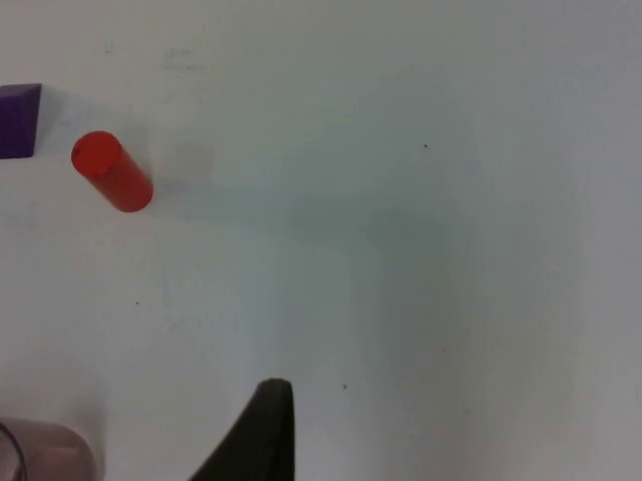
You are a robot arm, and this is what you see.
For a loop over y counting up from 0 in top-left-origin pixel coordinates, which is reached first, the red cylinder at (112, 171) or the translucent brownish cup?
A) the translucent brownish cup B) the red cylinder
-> B
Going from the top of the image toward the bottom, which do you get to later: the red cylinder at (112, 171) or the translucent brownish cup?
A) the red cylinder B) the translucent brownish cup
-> B
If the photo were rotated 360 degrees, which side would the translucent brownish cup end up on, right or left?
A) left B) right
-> A
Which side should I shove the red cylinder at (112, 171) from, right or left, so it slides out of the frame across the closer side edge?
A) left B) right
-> B
